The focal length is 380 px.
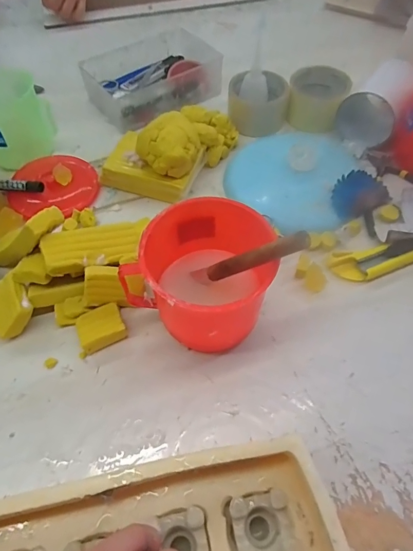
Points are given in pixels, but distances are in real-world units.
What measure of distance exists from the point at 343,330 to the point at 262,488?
0.188m

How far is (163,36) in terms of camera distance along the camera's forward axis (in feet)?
2.085

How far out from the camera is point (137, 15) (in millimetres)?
801

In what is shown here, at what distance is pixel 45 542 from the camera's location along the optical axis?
0.250 metres

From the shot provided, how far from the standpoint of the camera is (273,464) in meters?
0.276

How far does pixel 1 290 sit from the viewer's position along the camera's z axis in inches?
15.43

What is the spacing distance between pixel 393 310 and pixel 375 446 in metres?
0.142

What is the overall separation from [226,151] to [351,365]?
0.333 meters

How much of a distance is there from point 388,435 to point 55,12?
35.43 inches

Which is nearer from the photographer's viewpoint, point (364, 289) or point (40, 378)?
point (40, 378)

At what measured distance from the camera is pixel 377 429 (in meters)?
0.344

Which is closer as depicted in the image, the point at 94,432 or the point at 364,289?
the point at 94,432

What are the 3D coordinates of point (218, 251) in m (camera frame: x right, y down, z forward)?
(0.012, -0.025, 0.394)

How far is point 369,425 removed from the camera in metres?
0.346

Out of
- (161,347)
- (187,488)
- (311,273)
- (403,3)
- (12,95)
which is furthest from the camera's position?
(403,3)

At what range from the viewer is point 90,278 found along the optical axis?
1.235ft

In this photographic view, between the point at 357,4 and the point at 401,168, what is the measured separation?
0.494 meters

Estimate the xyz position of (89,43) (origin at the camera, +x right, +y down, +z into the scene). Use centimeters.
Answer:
(-24.3, -48.2, 78.5)

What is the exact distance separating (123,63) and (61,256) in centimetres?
42.4

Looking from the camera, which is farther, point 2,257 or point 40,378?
point 2,257

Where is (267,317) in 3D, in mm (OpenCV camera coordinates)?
(66, 45, 403)

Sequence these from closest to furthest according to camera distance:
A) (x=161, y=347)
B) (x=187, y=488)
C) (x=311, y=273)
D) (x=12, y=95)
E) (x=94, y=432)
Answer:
1. (x=187, y=488)
2. (x=94, y=432)
3. (x=161, y=347)
4. (x=311, y=273)
5. (x=12, y=95)

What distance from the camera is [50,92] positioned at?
0.786m
